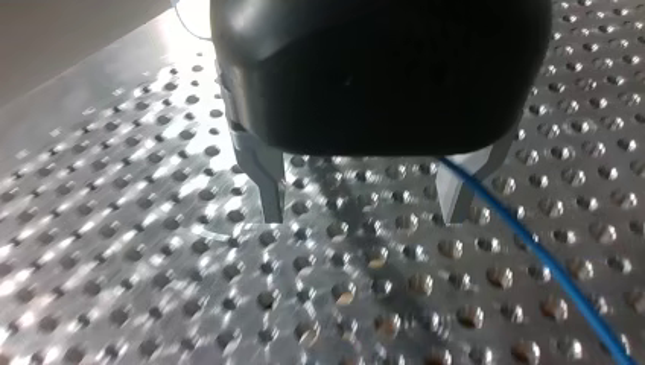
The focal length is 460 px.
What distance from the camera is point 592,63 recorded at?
0.234m

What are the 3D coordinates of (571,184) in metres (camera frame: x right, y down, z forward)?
(0.099, -0.005, 0.189)

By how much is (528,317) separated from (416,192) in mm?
65

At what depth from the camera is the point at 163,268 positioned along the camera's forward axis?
188 mm

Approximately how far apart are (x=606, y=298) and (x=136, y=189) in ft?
0.648

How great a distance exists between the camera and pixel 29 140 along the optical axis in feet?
0.814

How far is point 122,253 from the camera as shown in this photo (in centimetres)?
19.5

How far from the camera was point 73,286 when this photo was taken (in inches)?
7.38

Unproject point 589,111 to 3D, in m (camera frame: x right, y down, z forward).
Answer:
(0.120, -0.039, 0.213)

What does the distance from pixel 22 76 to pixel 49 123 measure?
0.060 m

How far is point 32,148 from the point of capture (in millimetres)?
244

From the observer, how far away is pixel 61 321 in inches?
7.02

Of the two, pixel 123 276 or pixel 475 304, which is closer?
pixel 475 304

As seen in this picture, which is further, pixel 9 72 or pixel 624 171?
pixel 9 72

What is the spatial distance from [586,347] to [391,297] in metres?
0.064

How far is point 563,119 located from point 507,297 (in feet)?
0.319

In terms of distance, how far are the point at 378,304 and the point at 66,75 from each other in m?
0.240

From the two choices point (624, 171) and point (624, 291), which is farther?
point (624, 171)

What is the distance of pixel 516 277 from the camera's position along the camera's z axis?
16.7cm

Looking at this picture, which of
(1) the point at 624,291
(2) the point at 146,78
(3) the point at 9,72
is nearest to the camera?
(1) the point at 624,291

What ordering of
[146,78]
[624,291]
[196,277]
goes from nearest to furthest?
[624,291], [196,277], [146,78]

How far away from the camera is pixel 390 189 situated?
19.9 centimetres

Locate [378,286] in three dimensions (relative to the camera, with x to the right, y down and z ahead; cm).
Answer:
(1.9, 3.3, 17.1)
